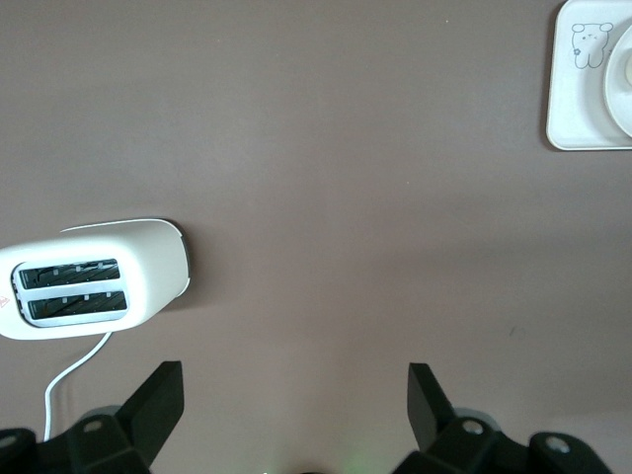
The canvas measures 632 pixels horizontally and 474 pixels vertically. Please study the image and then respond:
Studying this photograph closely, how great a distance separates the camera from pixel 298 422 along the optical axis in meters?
0.694

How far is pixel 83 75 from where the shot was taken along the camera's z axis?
1.925 feet

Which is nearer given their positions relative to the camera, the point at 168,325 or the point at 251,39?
the point at 251,39

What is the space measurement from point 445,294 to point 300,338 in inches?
10.20

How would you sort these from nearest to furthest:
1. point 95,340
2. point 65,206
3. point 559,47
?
point 559,47 < point 65,206 < point 95,340

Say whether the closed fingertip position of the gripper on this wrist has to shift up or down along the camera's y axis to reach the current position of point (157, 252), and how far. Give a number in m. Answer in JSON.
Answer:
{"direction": "up", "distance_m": 0.047}

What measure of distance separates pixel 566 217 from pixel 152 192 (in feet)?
2.221

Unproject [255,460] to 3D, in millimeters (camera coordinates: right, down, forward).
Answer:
(-119, 410, 710)

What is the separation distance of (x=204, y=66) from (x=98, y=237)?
11.81 inches

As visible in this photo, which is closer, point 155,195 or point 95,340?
point 155,195

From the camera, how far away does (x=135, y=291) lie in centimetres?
48.3

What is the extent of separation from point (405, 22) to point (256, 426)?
72.1 centimetres

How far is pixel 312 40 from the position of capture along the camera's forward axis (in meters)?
0.576

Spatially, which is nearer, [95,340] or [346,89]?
[346,89]

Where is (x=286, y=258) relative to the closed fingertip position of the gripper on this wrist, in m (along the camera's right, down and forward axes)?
(-0.043, -0.034, 0.474)

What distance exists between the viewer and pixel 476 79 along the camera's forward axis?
1.917 ft

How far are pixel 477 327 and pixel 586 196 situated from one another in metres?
0.277

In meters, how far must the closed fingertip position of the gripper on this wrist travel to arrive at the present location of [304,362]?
0.531

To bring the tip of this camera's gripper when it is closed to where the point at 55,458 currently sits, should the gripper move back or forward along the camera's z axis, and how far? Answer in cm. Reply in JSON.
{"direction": "back", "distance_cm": 6.4}

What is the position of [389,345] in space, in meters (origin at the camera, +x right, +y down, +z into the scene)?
(0.123, 0.181, 0.665)

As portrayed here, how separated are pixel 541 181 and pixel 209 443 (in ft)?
2.424

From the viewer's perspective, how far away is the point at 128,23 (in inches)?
22.54

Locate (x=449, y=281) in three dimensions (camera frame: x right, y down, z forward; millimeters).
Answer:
(220, 69, 644)

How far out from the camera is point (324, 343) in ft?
2.183

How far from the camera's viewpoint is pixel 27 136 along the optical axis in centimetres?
60.5

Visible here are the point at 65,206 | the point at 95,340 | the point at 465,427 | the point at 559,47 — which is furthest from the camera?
the point at 95,340

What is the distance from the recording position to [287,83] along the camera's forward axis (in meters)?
0.587
